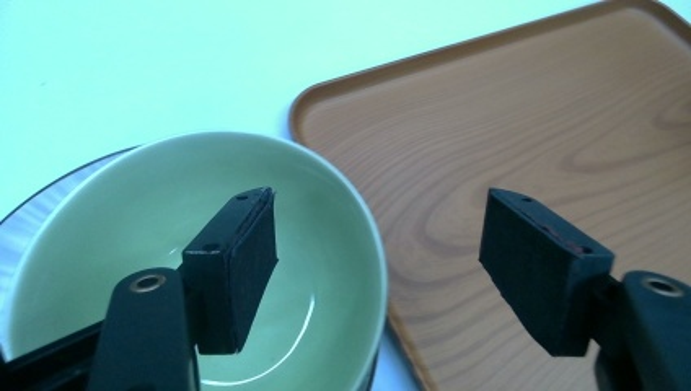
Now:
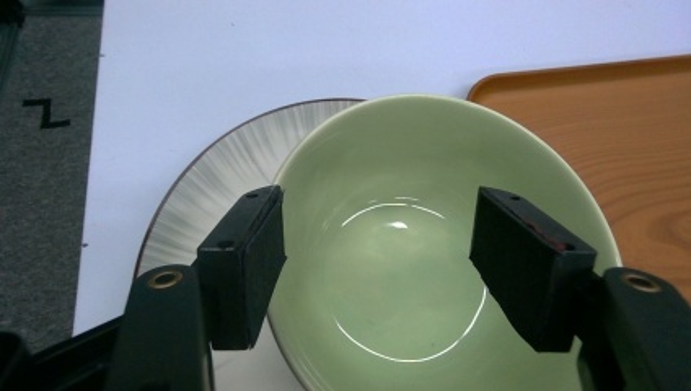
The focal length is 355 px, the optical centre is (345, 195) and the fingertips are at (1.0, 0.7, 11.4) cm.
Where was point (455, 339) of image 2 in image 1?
[287, 351]
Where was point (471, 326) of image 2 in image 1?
[302, 334]
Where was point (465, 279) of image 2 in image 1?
[295, 288]
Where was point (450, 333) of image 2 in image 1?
[283, 345]
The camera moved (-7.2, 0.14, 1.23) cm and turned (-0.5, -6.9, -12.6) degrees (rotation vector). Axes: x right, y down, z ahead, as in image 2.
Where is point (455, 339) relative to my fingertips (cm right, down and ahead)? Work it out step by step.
In image 1: (287, 351)
Lens distortion: small
Without the rotation = (287, 351) rotated by (0.5, 6.9, 12.6) degrees = (299, 333)
Parallax in x = 299 − 455 = -156 px
Pixels from centre = 299 − 345 = -46 px
Depth = (focal length × move right − pixels from centre × move ahead) ÷ parallax = (355 × (-7.2) − (-46) × 1.23) ÷ (-156) = (-2556 − (-56.58)) ÷ (-156) = -2499.42 ÷ (-156) = 16.0 cm
Right of the camera = (x − centre x) × depth ÷ focal length = (455 − 345) × 16.0 ÷ 355 = 5.0 cm
Down from the camera = (y − centre y) × depth ÷ focal length = (339 − 195) × 16.0 ÷ 355 = 6.5 cm
Offset = (right, down, depth) − fingertips = (5.0, 6.5, 16.0) − (1.0, 0.7, 11.4) = (4.0, 5.8, 4.6) cm
Would closing now pinch that exact spot? no
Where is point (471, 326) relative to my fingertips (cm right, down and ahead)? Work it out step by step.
In image 1: (302, 334)
Lens distortion: small
Without the rotation = (302, 334) rotated by (0.5, 6.9, 12.6) degrees = (316, 321)
Parallax in x = 316 − 471 = -155 px
Pixels from centre = 316 − 345 = -29 px
Depth = (focal length × move right − pixels from centre × move ahead) ÷ parallax = (355 × (-7.2) − (-29) × 1.23) ÷ (-155) = (-2556 − (-35.67)) ÷ (-155) = -2520.33 ÷ (-155) = 16.3 cm
Right of the camera = (x − centre x) × depth ÷ focal length = (471 − 345) × 16.3 ÷ 355 = 5.8 cm
Down from the camera = (y − centre y) × depth ÷ focal length = (326 − 195) × 16.3 ÷ 355 = 6.0 cm
Offset = (right, down, depth) − fingertips = (5.8, 6.0, 16.3) − (1.0, 0.7, 11.4) = (4.8, 5.3, 4.9) cm
Would closing now pinch that exact spot? no
